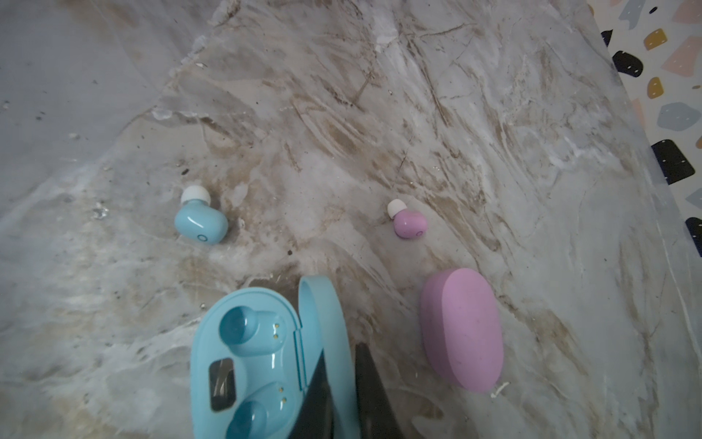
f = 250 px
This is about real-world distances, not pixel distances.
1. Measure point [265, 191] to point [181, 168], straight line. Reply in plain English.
Taking depth into account, point [265, 191] and point [181, 168] are 1.6 inches apart.
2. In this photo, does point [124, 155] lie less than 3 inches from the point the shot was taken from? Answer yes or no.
No.
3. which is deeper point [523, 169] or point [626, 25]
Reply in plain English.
In this photo, of point [523, 169] and point [626, 25], the more distant one is point [626, 25].
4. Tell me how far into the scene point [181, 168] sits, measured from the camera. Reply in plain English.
Point [181, 168] appears at a camera distance of 4.9 inches.
